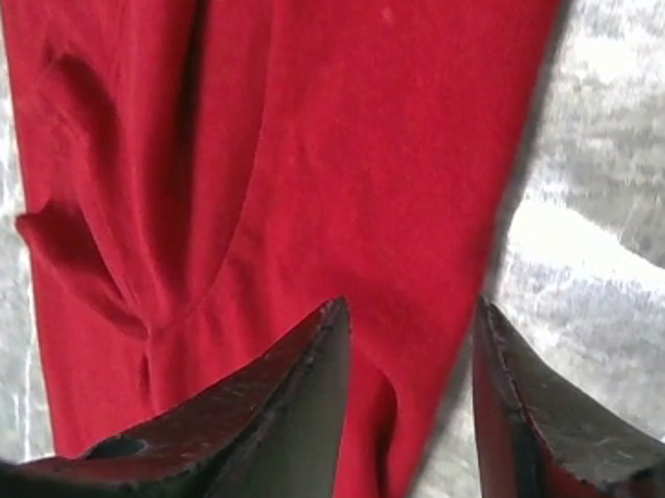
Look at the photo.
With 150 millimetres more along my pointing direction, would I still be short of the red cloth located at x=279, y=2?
no

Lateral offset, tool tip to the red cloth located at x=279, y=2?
38 millimetres left

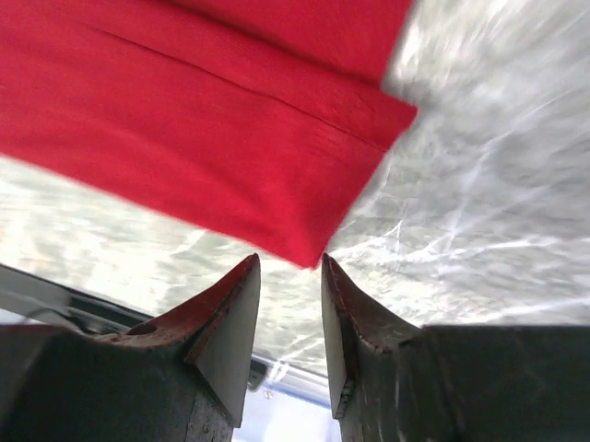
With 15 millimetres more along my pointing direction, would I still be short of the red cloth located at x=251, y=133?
yes

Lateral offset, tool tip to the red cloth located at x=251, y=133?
15 millimetres left

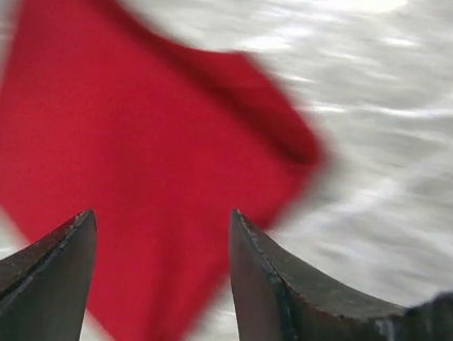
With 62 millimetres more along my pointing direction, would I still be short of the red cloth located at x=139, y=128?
yes

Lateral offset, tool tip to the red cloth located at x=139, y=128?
20 millimetres left

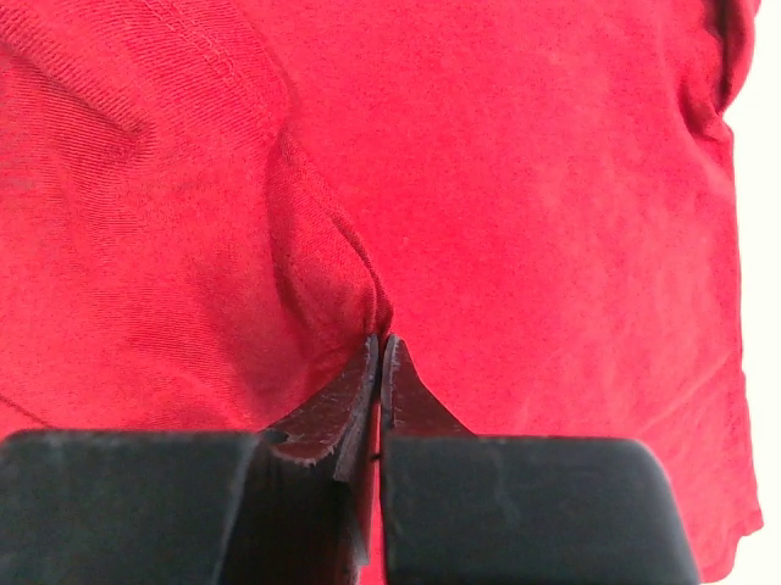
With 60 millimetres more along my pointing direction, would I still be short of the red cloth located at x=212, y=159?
no

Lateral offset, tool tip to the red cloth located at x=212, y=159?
46 millimetres left

